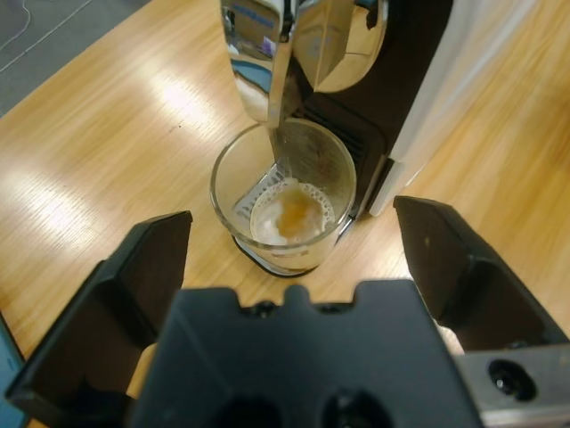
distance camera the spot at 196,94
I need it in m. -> Roughly 0.296 metres.
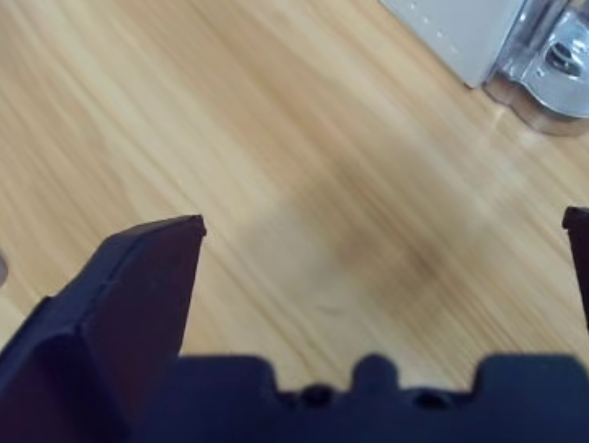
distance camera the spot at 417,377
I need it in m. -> Roughly 0.246 metres.
